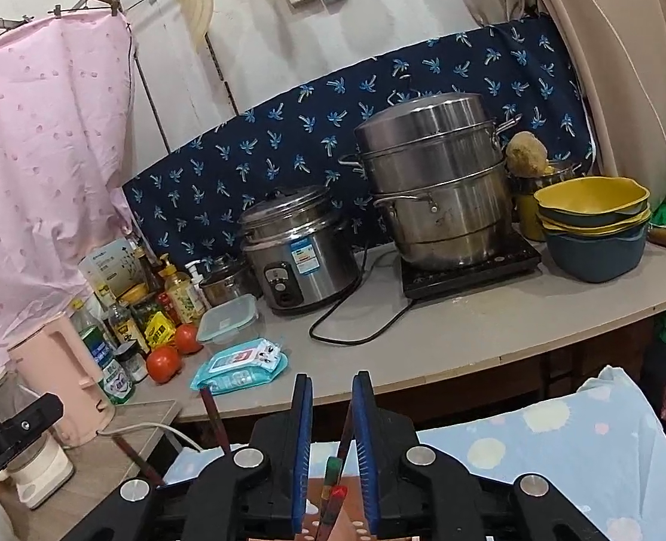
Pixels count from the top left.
Prompt: Give the depth of the spot at pixel (x=164, y=29) relative to the camera.
a. 99 centimeters
b. 166 centimeters
Response: a

Prompt: Is the spot at pixel (x=122, y=213) out past 56 centimeters from the camera?
a. Yes
b. No
Response: a

Prompt: Check whether the distance from the camera to the green-topped chopstick at (x=331, y=491) exceeds 40 centimeters.
a. No
b. Yes
Response: a

Prompt: Estimate depth: the spot at pixel (x=116, y=199).
a. 108 centimeters
b. 51 centimeters
c. 24 centimeters
d. 229 centimeters
Response: a

